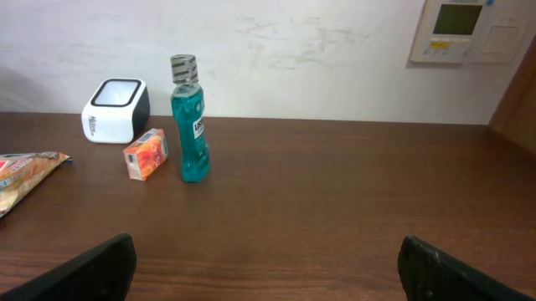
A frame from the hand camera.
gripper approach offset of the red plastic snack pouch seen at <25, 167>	24.7 cm
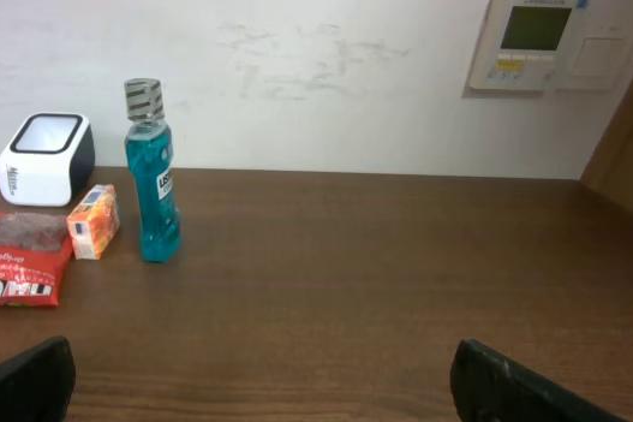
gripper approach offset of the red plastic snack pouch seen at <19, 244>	24.2 cm
